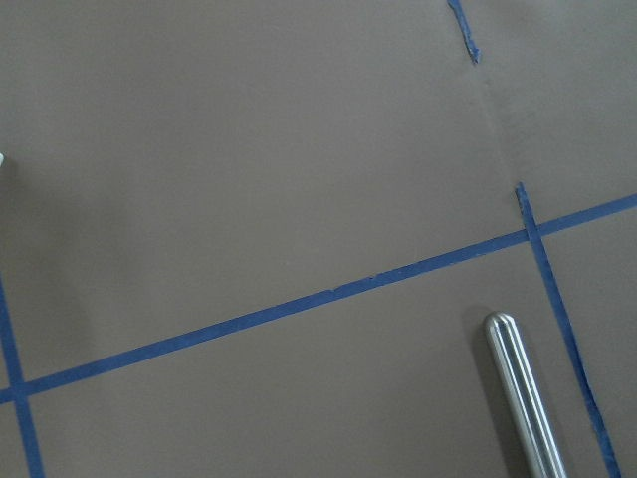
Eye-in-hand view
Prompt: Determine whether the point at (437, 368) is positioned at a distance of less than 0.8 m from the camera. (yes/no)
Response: Yes.

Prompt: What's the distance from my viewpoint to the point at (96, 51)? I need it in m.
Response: 0.361 m.

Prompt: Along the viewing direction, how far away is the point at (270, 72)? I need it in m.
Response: 0.369 m.

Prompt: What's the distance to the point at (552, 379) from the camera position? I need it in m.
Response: 0.355 m.

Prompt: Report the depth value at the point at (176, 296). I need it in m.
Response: 0.343 m.

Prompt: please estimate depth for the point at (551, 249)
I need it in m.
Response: 0.368 m.

